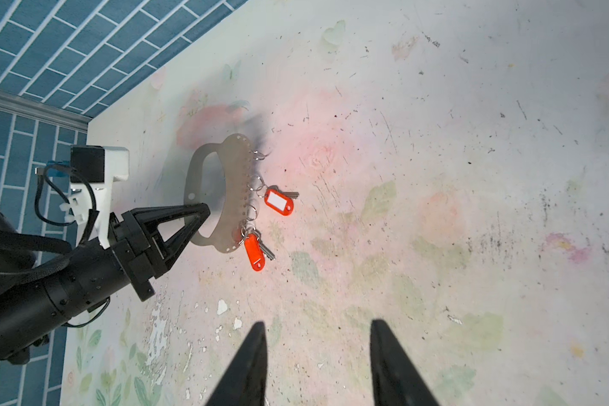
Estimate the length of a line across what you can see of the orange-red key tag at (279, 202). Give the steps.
Physical size: about 4.4 cm
Endpoints: (265, 194), (293, 210)
Size in pixels = sqrt((293 - 265)^2 + (210 - 194)^2) = 32 px
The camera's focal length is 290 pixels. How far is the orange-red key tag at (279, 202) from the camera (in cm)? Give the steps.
Depth = focal length * physical size / size in pixels = 290 * 4.4 / 32 = 39.9 cm
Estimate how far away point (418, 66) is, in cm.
32.1
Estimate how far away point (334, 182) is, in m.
0.347
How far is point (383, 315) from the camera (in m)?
0.290
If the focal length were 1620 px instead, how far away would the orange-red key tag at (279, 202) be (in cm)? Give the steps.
Depth = focal length * physical size / size in pixels = 1620 * 4.4 / 32 = 222.8 cm
